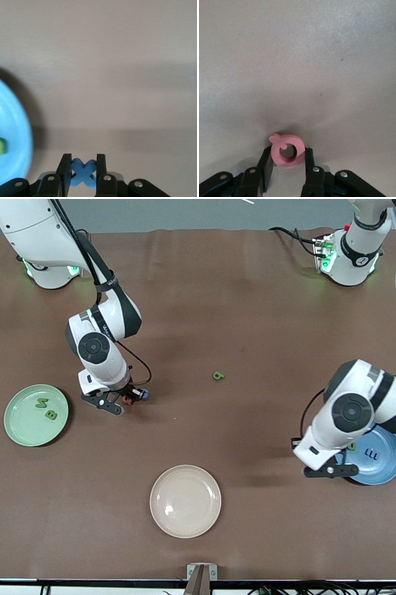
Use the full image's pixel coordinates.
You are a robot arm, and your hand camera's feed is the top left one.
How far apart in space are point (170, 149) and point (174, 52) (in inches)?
4.81

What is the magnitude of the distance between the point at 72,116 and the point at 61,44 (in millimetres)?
93

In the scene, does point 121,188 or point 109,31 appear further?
point 109,31

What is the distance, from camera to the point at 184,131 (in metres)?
0.23

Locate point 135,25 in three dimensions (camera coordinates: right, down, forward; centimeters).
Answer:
(4.4, -8.6, 21.6)

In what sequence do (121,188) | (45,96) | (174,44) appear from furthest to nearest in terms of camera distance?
(45,96)
(174,44)
(121,188)

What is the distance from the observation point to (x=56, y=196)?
9.4cm

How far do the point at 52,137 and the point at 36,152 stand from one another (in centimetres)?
3.3

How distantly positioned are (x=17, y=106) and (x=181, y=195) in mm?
245

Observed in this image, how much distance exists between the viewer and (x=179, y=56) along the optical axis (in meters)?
0.22

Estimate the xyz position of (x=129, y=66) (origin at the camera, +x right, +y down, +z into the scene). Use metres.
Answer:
(0.038, -0.040, 0.224)

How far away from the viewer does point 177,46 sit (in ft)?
0.71

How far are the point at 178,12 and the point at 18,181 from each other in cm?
23.0

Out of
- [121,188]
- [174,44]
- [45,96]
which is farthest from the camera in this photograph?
[45,96]

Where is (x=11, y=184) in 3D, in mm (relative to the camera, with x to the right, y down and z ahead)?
(-52, 52, 106)

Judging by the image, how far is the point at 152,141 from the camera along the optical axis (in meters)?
0.23

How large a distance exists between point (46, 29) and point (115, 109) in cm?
13.3

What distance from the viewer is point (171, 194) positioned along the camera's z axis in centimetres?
24.5

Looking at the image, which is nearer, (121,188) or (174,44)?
(121,188)

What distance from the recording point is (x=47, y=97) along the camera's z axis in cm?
23.7

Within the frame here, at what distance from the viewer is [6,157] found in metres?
0.25

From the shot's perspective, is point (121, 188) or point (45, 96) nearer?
point (121, 188)

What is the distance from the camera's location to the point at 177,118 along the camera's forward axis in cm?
22.9
